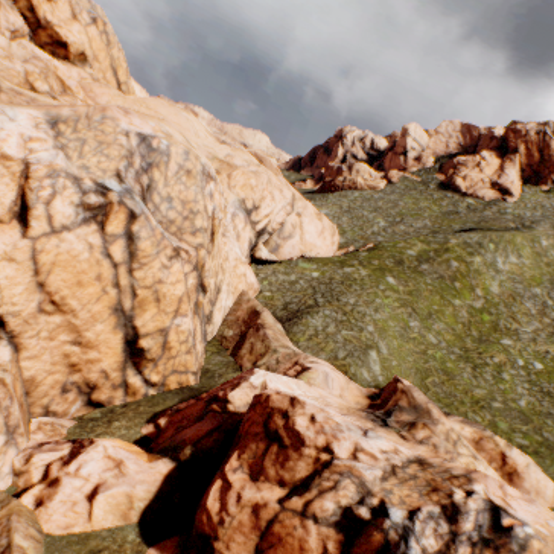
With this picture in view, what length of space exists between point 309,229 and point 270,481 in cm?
3680

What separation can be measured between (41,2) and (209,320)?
30665mm

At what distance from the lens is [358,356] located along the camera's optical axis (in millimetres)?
34859

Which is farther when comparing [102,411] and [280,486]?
[102,411]

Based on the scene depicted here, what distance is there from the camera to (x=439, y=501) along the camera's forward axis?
15562 mm

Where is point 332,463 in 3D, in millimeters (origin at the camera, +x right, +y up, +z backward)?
(2078, -7012, -17398)

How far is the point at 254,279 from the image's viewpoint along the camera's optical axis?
4217 cm

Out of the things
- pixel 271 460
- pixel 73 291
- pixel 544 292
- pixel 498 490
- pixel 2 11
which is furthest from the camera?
pixel 544 292

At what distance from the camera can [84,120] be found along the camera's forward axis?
26024 millimetres

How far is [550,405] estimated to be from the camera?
119ft

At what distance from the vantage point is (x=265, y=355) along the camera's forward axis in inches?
1276

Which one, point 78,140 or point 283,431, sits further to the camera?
point 78,140

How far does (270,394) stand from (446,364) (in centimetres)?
2302

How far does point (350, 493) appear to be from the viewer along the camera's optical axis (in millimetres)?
16141

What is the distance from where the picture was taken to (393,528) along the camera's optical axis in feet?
48.0

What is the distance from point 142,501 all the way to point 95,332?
30.4ft

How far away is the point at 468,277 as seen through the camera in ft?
167

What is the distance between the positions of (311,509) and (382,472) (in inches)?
122

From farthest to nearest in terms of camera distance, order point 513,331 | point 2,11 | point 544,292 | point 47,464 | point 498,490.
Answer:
point 544,292, point 513,331, point 2,11, point 47,464, point 498,490

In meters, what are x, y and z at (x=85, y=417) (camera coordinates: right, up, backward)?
(-10.47, -7.77, -25.56)

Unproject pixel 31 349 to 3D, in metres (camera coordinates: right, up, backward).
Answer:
(-11.63, -3.50, -22.51)

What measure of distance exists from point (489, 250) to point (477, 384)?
23.2 m

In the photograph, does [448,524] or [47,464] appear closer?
[448,524]
